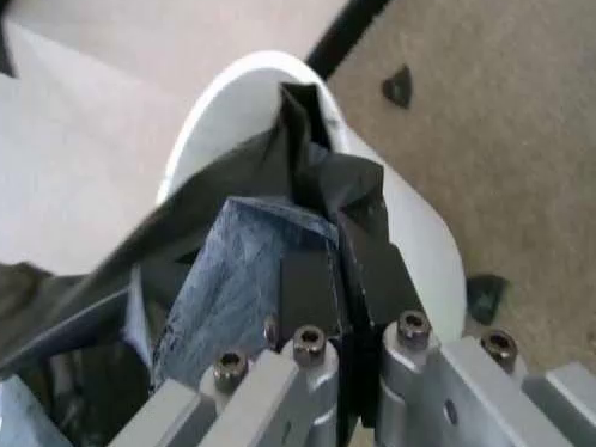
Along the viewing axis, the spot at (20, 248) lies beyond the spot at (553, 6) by 24.6 cm.
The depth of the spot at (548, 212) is 39.9 cm.
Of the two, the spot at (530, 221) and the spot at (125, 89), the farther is the spot at (125, 89).
